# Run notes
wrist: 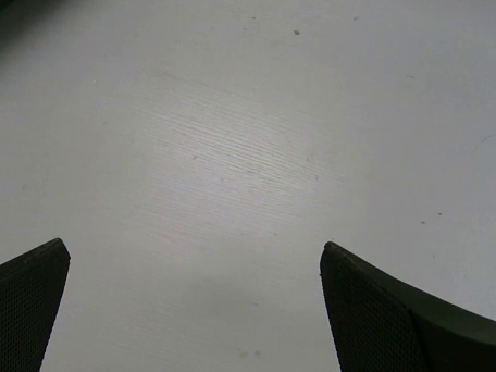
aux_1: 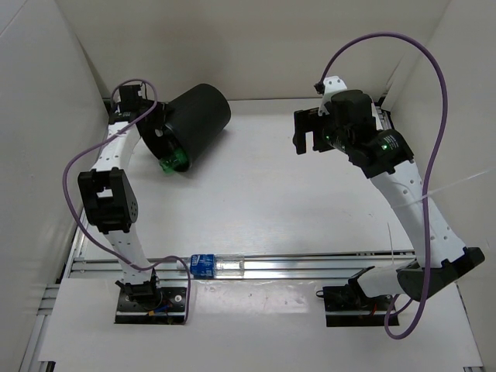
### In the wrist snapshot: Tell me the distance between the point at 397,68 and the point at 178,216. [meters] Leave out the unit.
0.311

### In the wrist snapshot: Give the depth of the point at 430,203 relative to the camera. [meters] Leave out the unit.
0.498

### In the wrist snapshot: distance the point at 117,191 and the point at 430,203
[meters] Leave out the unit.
0.356

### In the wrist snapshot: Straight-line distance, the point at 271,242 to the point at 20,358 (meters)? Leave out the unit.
0.384

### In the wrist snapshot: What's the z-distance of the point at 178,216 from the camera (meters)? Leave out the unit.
0.482

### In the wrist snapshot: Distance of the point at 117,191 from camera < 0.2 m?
no

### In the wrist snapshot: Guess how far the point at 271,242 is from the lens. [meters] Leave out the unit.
0.482

